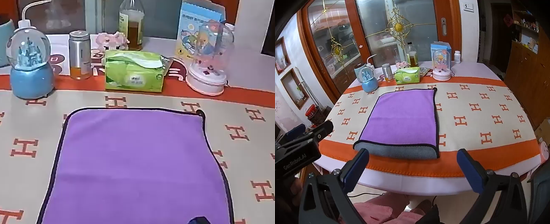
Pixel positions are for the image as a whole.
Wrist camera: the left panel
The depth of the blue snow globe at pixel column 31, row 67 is 505 mm.
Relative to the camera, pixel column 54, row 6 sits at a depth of 840 mm.
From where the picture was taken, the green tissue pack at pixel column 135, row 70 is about 571 mm away.
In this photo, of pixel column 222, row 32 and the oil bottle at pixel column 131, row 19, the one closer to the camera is pixel column 222, row 32.
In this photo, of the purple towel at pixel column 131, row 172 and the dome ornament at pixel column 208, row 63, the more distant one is the dome ornament.
